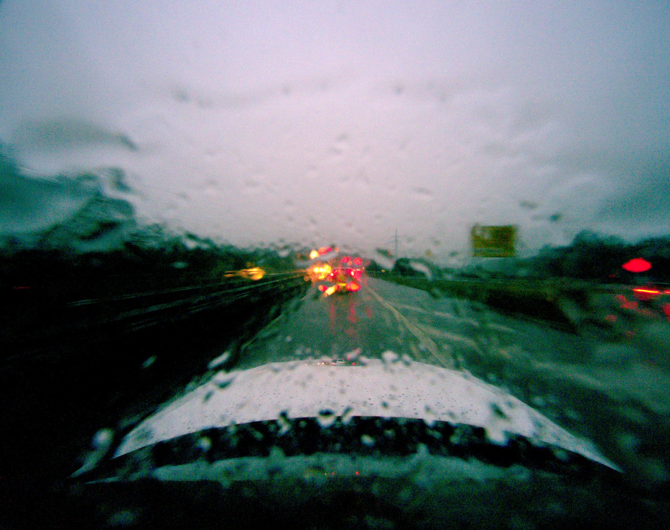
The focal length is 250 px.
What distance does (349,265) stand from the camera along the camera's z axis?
13.2 meters

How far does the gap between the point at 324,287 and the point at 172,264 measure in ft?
66.7

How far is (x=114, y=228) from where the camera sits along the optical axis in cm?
2603

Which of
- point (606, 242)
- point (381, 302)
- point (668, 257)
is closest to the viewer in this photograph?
point (606, 242)

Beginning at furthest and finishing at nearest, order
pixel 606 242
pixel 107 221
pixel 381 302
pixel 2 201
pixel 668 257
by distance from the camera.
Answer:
pixel 107 221, pixel 2 201, pixel 668 257, pixel 381 302, pixel 606 242

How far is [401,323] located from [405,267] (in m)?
11.4

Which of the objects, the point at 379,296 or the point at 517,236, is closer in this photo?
the point at 379,296

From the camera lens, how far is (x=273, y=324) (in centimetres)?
679

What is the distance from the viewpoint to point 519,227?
13897mm

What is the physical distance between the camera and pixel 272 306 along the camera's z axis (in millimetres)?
8929

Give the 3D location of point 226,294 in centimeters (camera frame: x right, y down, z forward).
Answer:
(-354, 94, 781)

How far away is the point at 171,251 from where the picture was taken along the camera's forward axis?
25.4m

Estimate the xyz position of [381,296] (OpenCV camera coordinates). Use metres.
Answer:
(2.03, 1.57, 12.08)

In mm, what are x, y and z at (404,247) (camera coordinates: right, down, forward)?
(4580, -1144, 17614)

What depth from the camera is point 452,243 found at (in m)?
14.7

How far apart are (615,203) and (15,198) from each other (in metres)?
39.7

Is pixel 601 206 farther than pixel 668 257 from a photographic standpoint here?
No

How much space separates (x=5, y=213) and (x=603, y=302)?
109 feet

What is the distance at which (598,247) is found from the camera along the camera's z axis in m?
6.87

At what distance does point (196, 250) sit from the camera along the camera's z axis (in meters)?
30.2

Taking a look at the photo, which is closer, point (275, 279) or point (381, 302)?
point (381, 302)

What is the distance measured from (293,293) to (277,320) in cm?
572

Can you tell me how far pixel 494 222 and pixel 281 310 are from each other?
1265 cm
